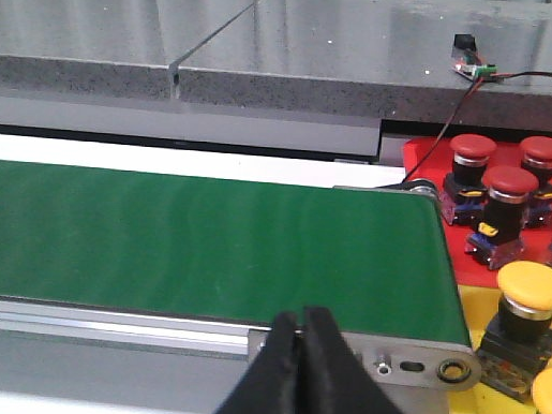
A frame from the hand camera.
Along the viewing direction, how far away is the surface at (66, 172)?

I'd say 0.404 m.

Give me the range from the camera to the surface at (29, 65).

I'd estimate 0.582 m.

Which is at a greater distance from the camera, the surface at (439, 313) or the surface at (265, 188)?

That would be the surface at (265, 188).

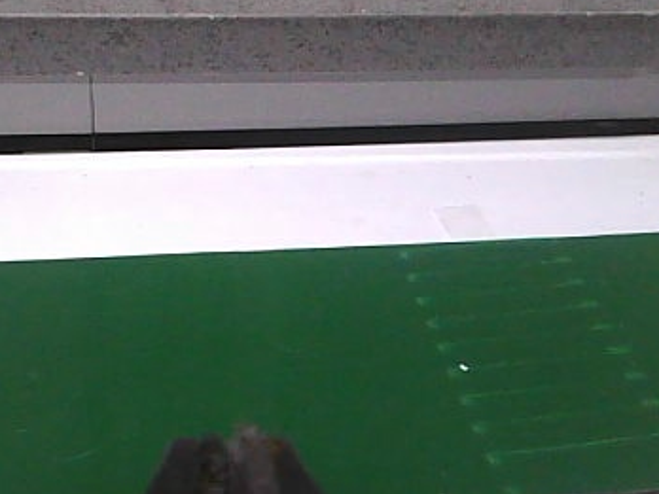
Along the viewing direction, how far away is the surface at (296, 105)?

I'd say 0.620 m.

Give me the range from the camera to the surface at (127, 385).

I'd estimate 0.356 m.

